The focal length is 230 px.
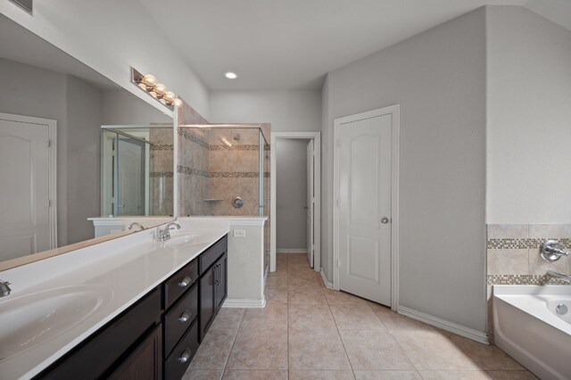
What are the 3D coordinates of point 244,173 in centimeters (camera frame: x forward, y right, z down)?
(328, -58, -23)

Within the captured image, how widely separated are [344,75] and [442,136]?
1.30 metres

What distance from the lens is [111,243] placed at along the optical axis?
4.70 ft

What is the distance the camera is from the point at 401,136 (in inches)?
89.7

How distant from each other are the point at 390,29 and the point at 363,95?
0.61m

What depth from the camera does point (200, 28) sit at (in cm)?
209

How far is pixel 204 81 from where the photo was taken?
311 centimetres

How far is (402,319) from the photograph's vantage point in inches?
85.3

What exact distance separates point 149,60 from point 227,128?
1.00 metres

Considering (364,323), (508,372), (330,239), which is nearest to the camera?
(508,372)

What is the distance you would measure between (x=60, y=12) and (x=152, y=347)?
5.49ft

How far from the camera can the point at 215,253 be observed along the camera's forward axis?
1.92 metres

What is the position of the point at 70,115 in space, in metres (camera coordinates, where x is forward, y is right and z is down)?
(1.15, -1.06, -0.37)

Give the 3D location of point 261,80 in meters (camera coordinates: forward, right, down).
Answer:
(3.09, -0.31, -1.45)

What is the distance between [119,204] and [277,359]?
152 cm

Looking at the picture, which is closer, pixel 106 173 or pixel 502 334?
pixel 106 173

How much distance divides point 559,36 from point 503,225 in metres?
1.56

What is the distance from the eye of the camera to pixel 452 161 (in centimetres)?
197

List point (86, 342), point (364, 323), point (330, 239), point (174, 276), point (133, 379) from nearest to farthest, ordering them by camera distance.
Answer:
point (86, 342), point (133, 379), point (174, 276), point (364, 323), point (330, 239)

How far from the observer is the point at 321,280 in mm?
3084

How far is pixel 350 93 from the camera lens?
2.67 meters

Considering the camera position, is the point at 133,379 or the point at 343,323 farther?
the point at 343,323

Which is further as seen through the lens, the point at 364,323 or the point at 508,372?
the point at 364,323
